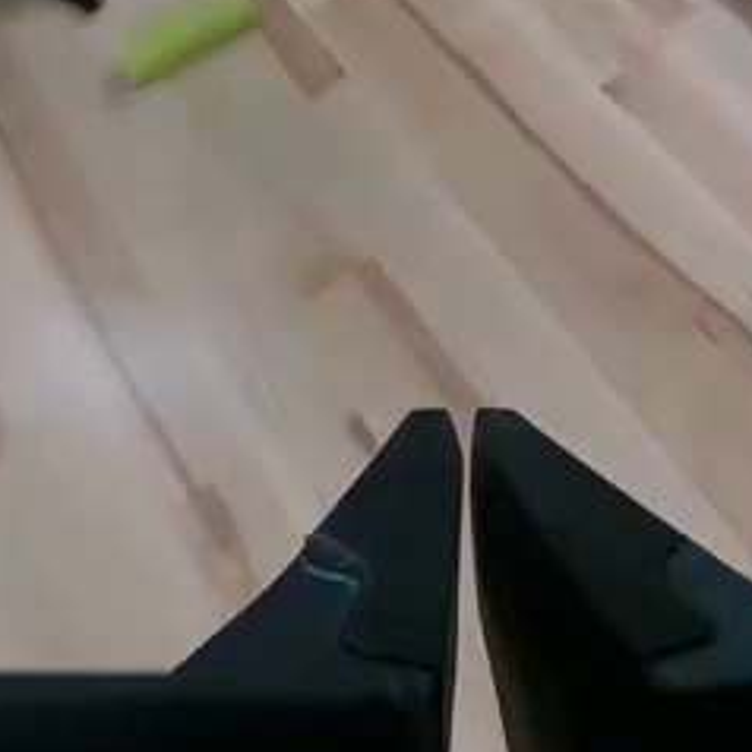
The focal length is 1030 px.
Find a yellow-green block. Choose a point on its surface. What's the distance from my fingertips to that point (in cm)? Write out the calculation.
Where the fingertips would meet: pixel (482, 464), depth: about 10.9 cm
Yellow-green block: pixel (181, 36), depth: about 53.6 cm
Ahead = object depth - fingertip depth = 53.6 - 10.9 = 42.7 cm
Right of the fingertips: about -11.5 cm
Down from the fingertips: about -15.0 cm
Total distance = sqrt(ahead^2 + right^2 + down^2) = sqrt(42.7^2 + (-11.5)^2 + (-15.0)^2) = 46.7 cm
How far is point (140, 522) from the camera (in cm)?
41.8
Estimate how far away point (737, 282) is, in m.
0.417
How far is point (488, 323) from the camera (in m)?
0.431
